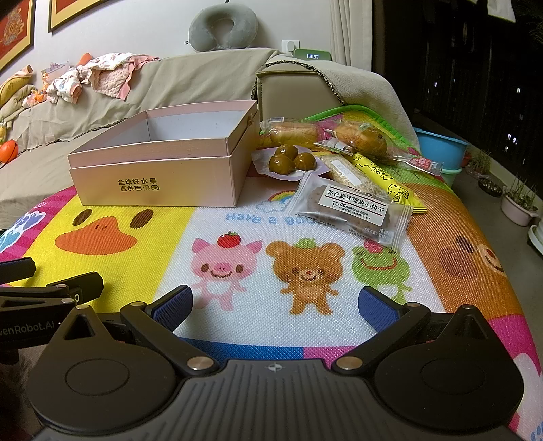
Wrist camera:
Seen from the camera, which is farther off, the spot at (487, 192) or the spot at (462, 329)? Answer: the spot at (487, 192)
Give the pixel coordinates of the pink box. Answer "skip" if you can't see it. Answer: (159, 176)
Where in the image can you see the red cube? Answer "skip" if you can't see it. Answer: skip
